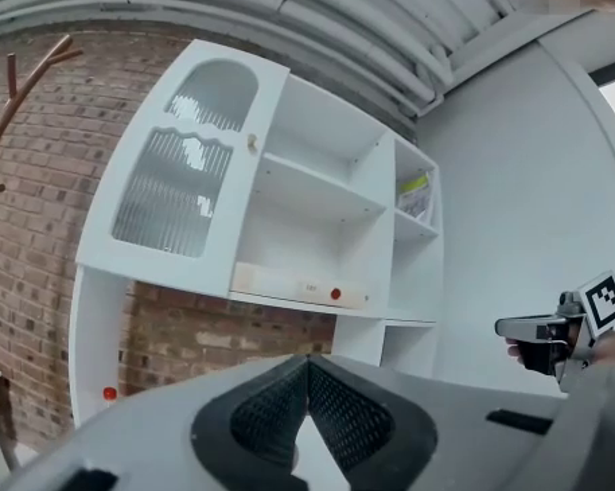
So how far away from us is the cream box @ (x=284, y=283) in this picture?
41.1 centimetres
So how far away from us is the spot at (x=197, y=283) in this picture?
33.2 centimetres
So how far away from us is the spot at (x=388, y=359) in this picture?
74.6 centimetres
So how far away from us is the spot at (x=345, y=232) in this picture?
75.1 centimetres
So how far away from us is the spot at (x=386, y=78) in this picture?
99.5 centimetres
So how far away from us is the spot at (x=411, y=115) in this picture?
130.9 centimetres
